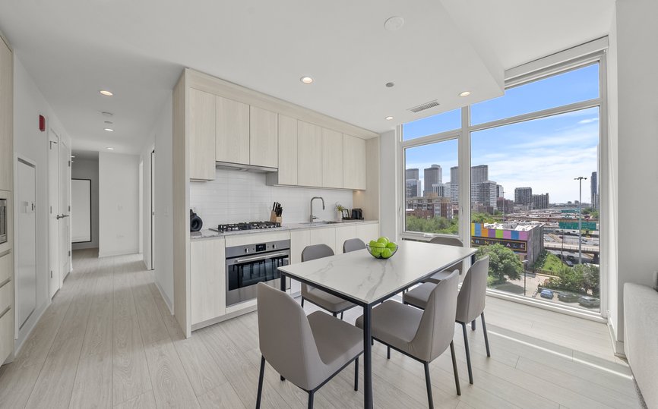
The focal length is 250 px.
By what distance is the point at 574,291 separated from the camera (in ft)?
9.14

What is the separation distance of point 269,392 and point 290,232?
1.72 metres

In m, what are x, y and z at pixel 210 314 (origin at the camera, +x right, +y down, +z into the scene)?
(-1.19, 1.10, 2.52)

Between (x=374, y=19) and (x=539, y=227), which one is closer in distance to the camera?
(x=374, y=19)

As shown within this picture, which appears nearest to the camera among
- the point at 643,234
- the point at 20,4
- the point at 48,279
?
the point at 20,4

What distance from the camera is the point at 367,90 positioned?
2.79 m

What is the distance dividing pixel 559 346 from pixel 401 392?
5.26ft

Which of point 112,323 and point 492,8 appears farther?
point 112,323

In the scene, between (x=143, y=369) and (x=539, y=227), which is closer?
(x=143, y=369)

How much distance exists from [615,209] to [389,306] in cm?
211

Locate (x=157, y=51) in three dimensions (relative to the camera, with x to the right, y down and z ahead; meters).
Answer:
(-1.41, -1.26, 2.07)

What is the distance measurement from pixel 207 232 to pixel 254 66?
1.75 metres

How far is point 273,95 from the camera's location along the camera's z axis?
2.88m

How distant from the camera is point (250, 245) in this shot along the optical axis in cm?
277

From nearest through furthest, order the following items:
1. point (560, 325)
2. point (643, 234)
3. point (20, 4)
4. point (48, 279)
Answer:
point (20, 4), point (643, 234), point (560, 325), point (48, 279)

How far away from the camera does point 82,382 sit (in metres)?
1.79

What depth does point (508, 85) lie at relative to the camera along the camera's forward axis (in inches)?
125

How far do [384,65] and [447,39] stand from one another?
0.54 metres

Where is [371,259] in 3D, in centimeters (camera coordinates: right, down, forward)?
(34, 44, 203)

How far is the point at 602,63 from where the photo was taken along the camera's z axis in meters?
2.57

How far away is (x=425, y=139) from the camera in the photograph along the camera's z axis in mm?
3990

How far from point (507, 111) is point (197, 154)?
3.73 metres

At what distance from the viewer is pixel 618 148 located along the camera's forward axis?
2.03 metres
